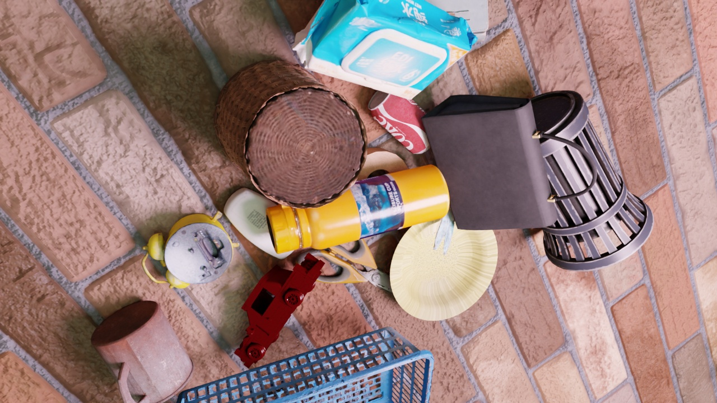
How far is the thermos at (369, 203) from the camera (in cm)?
67.4
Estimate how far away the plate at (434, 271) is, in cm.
80.1
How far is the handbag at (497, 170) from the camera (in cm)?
65.0
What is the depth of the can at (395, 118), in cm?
69.9
